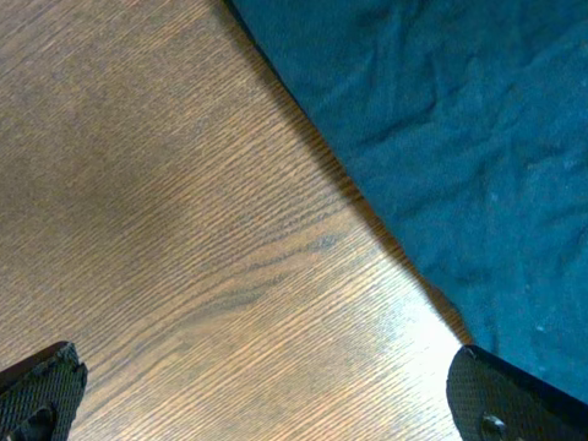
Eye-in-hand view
Q1. How far off is pixel (551,255) from whoever took this picture (metres)? Reply in plain English.
A1. The camera depth at pixel (551,255) is 0.202 metres.

Q2. How far is pixel (419,420) away from the dark navy garment at (489,147) (metres)? Reply in plain English.
A2. Measured in 3D, the distance from pixel (419,420) to the dark navy garment at (489,147) is 0.147 metres.

Q3. Guess how far pixel (219,406) is from the lens. (Unit: metres) Reply in plain English.
A3. The camera is separated from pixel (219,406) by 0.213 metres.

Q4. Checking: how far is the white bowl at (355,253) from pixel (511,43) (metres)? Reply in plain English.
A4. I can't tell, because I don't see any white bowl.

